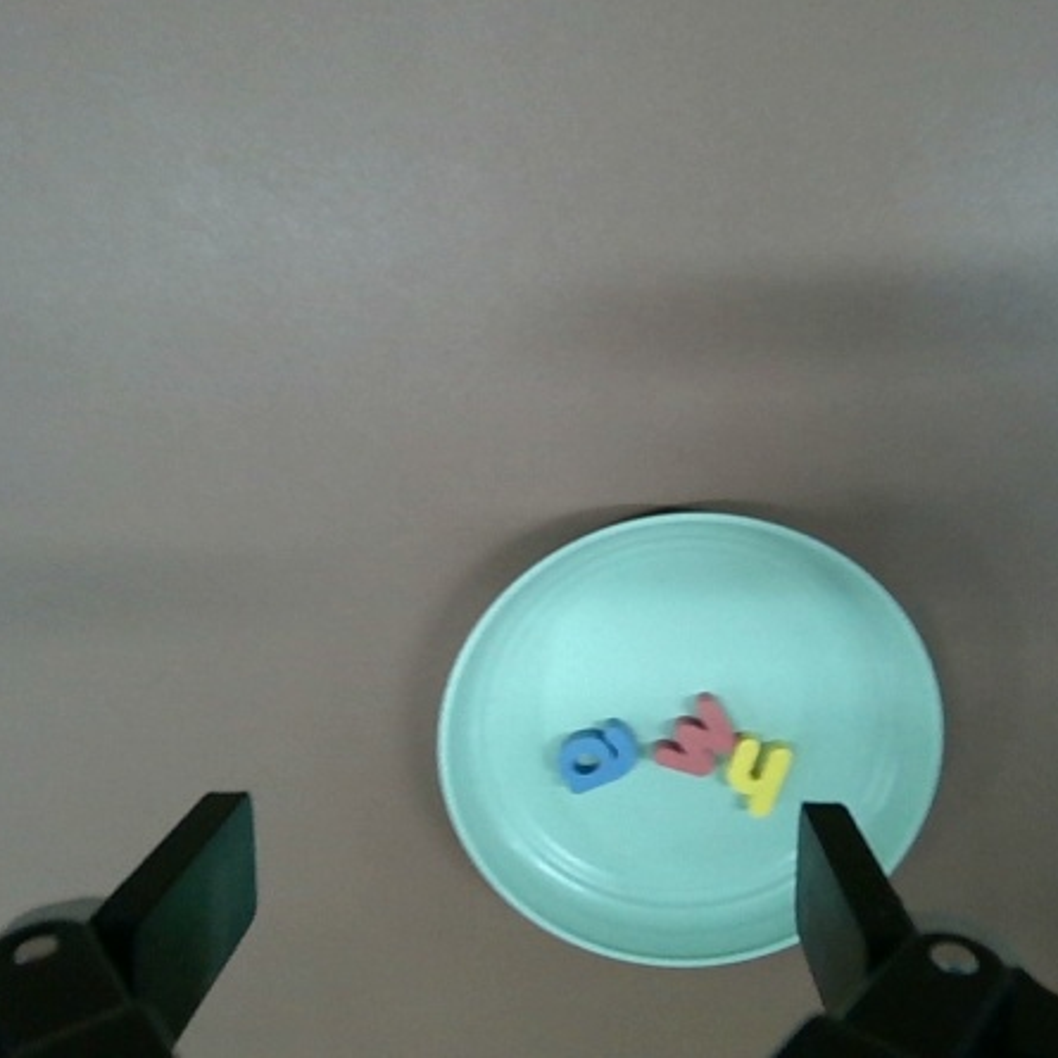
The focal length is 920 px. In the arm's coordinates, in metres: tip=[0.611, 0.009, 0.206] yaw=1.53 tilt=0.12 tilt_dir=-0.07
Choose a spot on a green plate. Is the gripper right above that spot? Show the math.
Green plate: at (657, 612)
Spot straight below the gripper: (561, 560)
Error right in the image ≈ 0.037 m
Error up in the image ≈ -0.029 m
Image right, in the arm's axes = (cos(yaw), sin(yaw)) = (cos(1.53), sin(1.53)) = (0.041, 0.999)
Image up, in the arm's axes = (-sin(yaw), cos(yaw)) = (-0.999, 0.041)
Move = error right × image right + error up × image up = 0.037 × (0.041, 0.999) + (-0.029) × (-0.999, 0.041) = (0.030, 0.036) m
New position = tip + move = (0.611, 0.009) + (0.030, 0.036) = (0.641, 0.045) m
Length of the move = √(0.030² + 0.036²) = 0.047 m
Lined up (within 0.02 m)? 0.047 ≥ 0.02, so no
